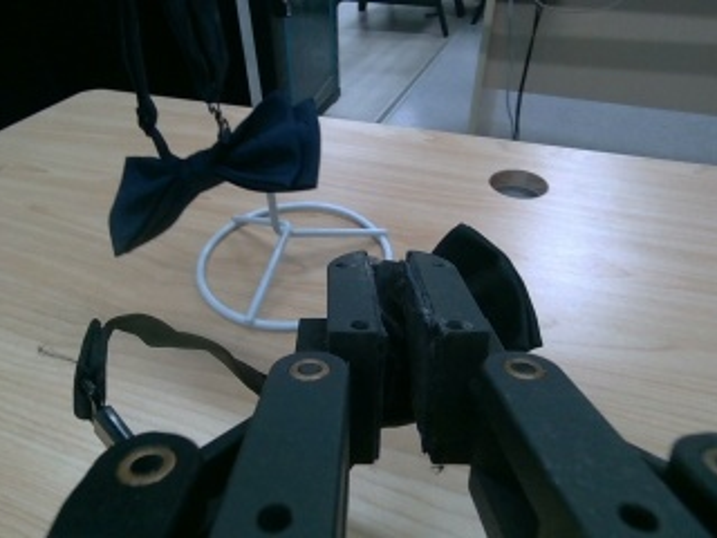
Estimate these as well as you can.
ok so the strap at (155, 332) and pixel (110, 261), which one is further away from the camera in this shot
Pixel (110, 261)
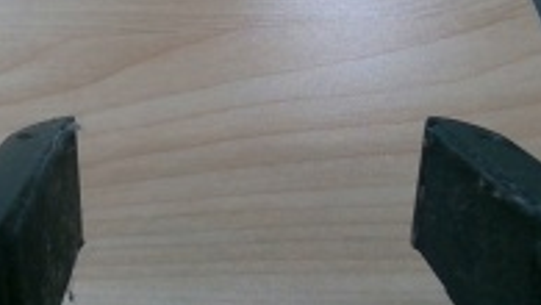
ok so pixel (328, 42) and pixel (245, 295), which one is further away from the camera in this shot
Pixel (328, 42)
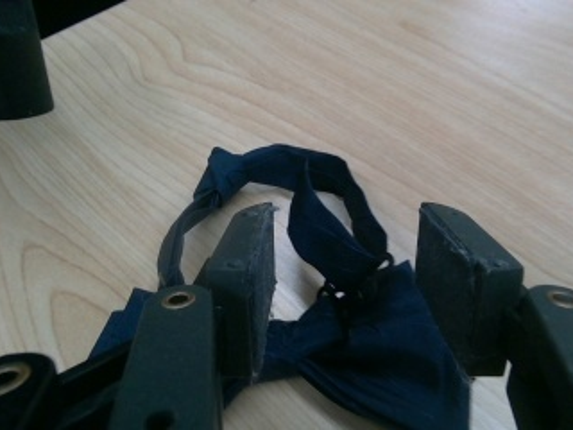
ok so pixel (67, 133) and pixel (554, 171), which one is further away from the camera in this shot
Pixel (67, 133)
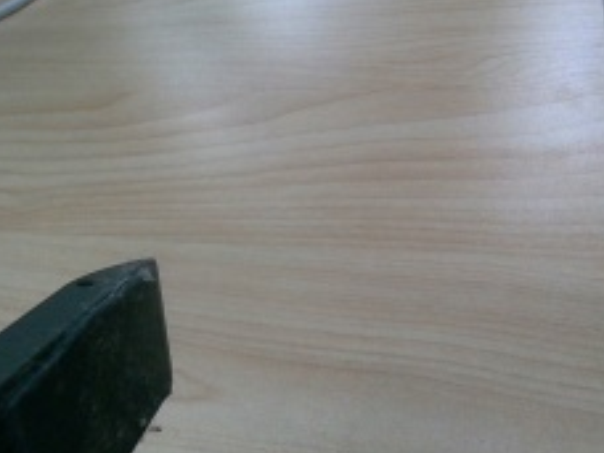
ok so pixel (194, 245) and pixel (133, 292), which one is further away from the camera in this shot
Pixel (194, 245)
